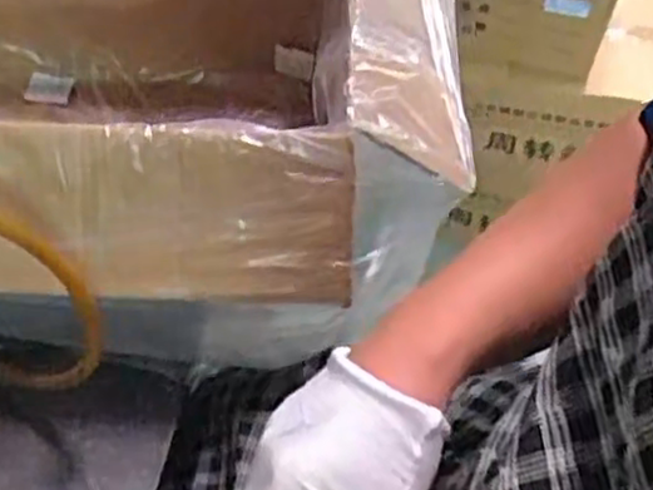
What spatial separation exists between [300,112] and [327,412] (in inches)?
19.50

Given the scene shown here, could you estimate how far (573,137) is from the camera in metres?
1.244

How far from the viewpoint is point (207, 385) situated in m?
0.732

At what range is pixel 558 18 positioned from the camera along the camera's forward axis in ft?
3.661

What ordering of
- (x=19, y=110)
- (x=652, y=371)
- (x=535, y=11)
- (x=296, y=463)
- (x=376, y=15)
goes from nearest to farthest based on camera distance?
(x=652, y=371) < (x=296, y=463) < (x=376, y=15) < (x=19, y=110) < (x=535, y=11)

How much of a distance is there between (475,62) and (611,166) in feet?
2.402

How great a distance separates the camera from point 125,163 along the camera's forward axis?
57.5 cm

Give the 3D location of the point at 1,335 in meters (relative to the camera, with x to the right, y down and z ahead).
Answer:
(-0.245, 0.066, 0.656)

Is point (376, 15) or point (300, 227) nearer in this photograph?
point (300, 227)

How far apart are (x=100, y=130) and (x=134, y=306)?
128mm

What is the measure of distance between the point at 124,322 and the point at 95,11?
0.348m

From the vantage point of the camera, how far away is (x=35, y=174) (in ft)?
1.948

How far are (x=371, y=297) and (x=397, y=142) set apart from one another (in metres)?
0.126

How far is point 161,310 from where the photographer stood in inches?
24.51

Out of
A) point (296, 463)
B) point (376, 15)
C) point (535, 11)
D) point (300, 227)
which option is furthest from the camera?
point (535, 11)

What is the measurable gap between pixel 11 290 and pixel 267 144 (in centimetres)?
21.3

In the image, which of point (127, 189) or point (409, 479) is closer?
point (409, 479)

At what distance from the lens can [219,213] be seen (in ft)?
1.911

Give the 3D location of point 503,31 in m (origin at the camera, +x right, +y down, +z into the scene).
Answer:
(0.238, -0.287, 1.131)

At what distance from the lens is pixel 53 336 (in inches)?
25.56

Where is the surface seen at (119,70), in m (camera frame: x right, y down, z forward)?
(-0.210, -0.176, 0.846)

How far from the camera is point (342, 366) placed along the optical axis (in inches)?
17.11

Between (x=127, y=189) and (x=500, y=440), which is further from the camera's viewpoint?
(x=127, y=189)
